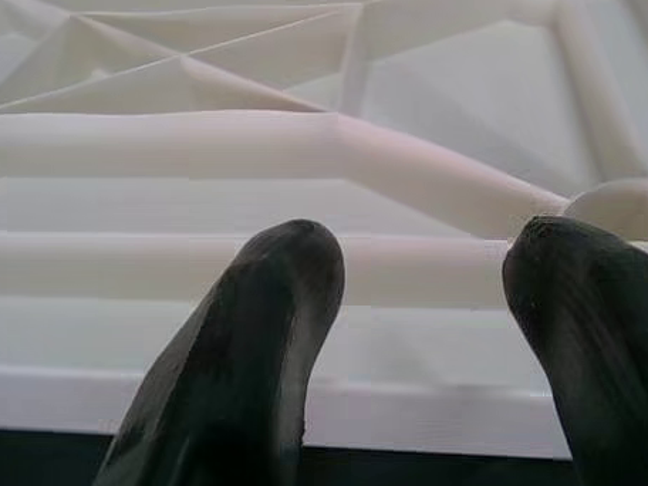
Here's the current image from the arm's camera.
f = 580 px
**Let me know the depth of the spot at 593,481.
Options: 2.7 inches | 4.9 inches | 9.2 inches**
2.7 inches

**Give me the depth of the spot at 272,33.
Options: 1.9 inches | 4.0 inches | 8.4 inches**
8.4 inches

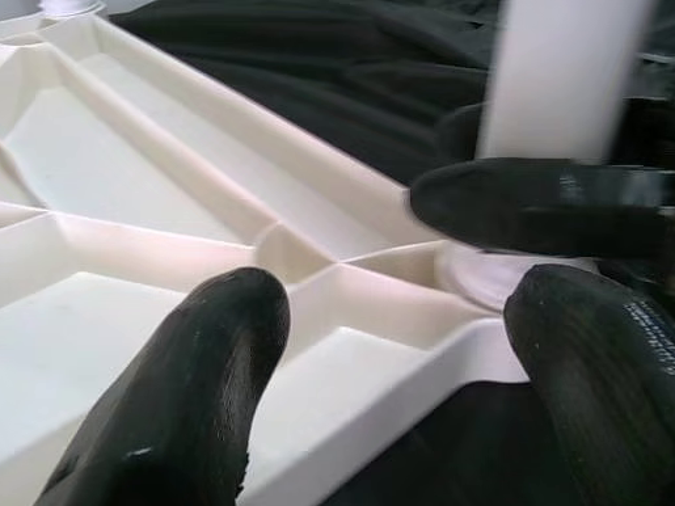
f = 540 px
**Let me know the depth of the spot at 253,325.
Options: 3.3 inches | 6.4 inches**
3.3 inches

**Give me the depth of the spot at 576,334.
Options: 3.0 inches | 9.9 inches | 6.6 inches | 4.4 inches**
3.0 inches

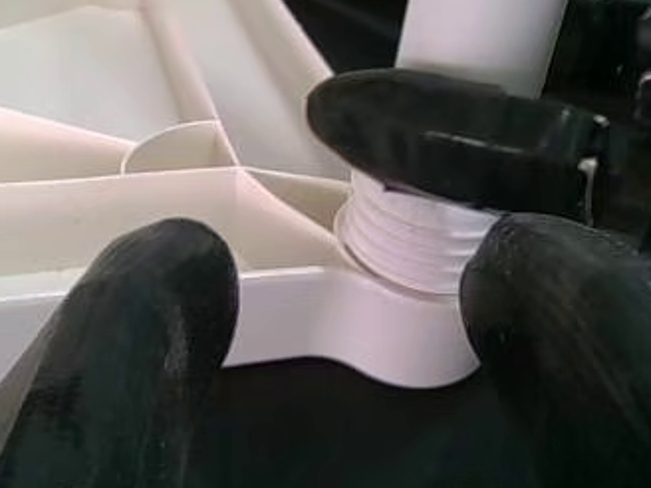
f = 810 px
**Let me know the depth of the spot at 8,30.
Options: 19.5 inches | 13.4 inches**
13.4 inches

**Give me the depth of the spot at 366,320.
Options: 12.6 inches | 8.5 inches**
8.5 inches

